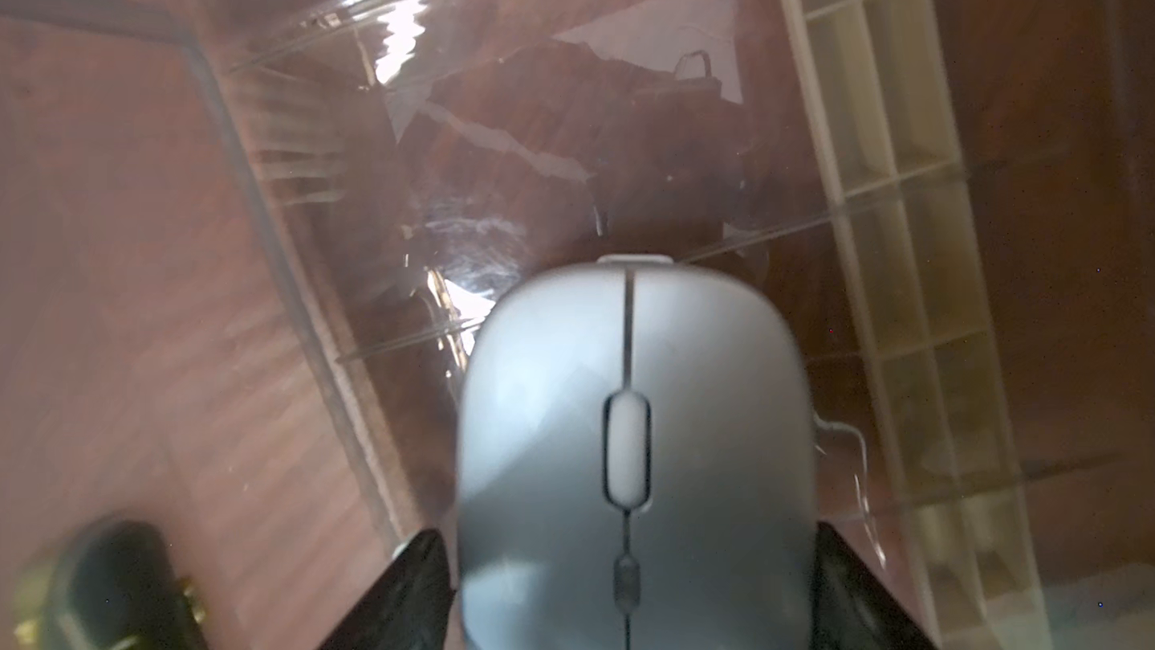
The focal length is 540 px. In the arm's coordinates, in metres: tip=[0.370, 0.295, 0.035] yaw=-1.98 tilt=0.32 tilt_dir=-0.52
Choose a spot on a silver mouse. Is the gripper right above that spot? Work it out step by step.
Silver mouse: pixel (634, 430)
Where the gripper would land: (638, 564)
Gap right in the image ≈ -0.001 m
Gap up in the image ≈ 0.031 m
Image right, in the arm's axes = (cos(yaw), sin(yaw)) = (cos(-1.98), sin(-1.98)) = (-0.398, -0.917)
Image up, in the arm's axes = (-sin(yaw), cos(yaw)) = (0.917, -0.398)
Move = gap right · image right + gap up · image up = -0.001 · (-0.398, -0.917) + 0.031 · (0.917, -0.398) = (0.029, -0.011) m
New position = tip + move = (0.370, 0.295) + (0.029, -0.011) = (0.399, 0.284) m
Length of the move = √(0.029² + (-0.011)²) = 0.031 m
Lined up (within 0.02 m)? 0.031 ≥ 0.02, so no
